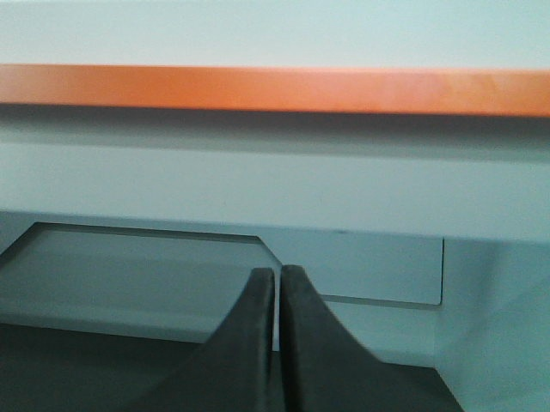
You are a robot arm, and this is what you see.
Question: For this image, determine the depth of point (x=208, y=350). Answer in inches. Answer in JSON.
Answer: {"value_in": 3.1}

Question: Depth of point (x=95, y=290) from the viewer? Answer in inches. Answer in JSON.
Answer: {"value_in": 38.5}

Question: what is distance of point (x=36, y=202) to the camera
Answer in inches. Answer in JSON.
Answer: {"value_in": 11.0}

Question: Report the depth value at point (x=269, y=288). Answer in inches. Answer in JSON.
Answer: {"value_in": 4.3}

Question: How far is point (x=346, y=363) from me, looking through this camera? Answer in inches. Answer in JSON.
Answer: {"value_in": 2.8}

